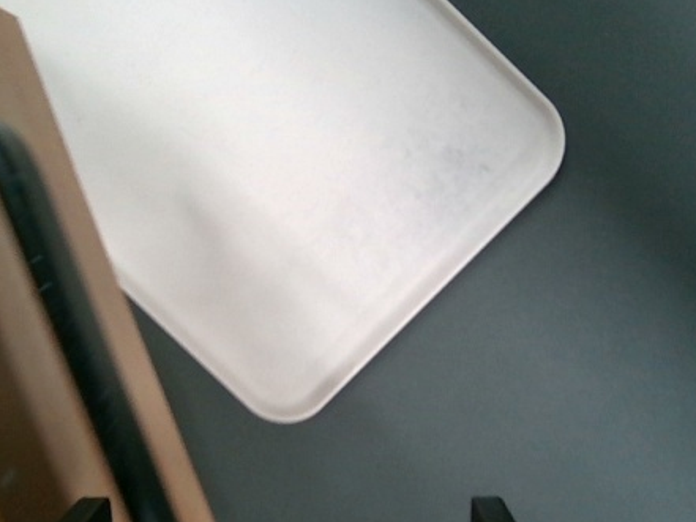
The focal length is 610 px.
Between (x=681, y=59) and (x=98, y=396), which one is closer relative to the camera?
(x=98, y=396)

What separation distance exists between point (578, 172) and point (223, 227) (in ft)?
0.75

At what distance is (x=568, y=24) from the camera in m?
0.38

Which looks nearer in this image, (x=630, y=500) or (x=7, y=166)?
(x=7, y=166)

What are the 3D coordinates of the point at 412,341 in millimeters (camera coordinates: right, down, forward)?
(43, 54, 404)

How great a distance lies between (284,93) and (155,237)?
127mm

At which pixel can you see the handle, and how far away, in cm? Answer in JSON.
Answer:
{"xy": [68, 346], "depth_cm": 15.4}

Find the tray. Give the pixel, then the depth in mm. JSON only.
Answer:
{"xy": [284, 158], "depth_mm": 395}

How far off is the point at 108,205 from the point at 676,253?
0.37 meters

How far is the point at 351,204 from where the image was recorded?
396mm

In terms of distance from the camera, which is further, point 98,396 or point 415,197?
point 415,197

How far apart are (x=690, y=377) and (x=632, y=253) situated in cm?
9.1

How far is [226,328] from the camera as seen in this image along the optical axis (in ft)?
1.34

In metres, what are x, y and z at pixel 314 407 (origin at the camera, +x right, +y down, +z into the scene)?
(-0.023, 0.100, 0.410)

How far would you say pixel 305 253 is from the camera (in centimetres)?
40.1

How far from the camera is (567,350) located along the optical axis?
15.71 inches

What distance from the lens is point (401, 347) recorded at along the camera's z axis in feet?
1.33

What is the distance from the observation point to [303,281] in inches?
15.85

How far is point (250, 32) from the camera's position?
389mm
